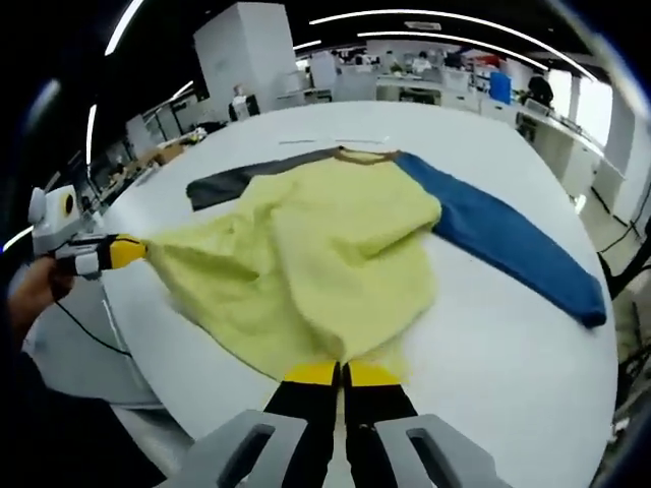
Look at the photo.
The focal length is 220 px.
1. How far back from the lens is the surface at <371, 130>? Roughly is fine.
19 in
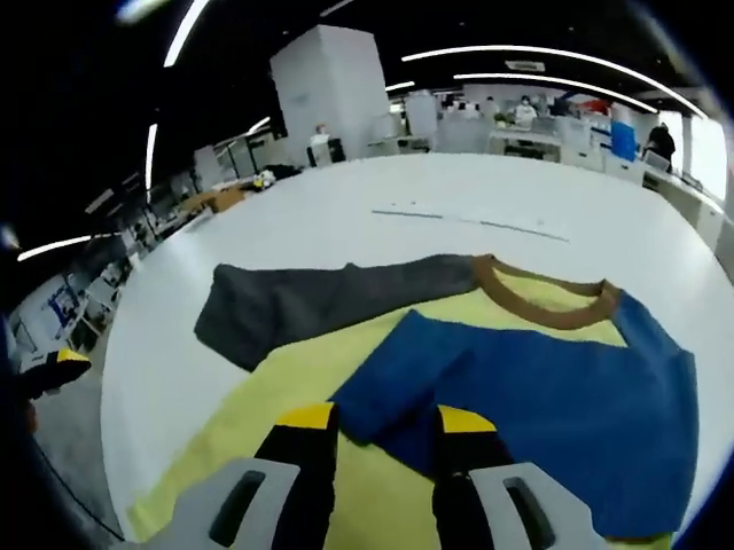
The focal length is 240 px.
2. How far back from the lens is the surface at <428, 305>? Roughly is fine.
7 in
